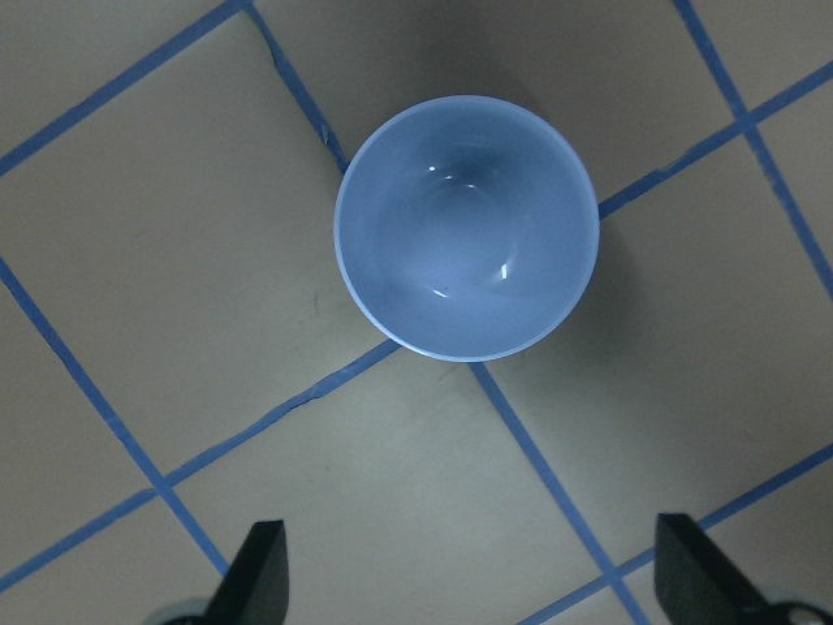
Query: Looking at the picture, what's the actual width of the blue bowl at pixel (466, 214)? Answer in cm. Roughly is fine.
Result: 15
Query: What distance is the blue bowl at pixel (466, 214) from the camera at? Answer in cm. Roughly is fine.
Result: 40
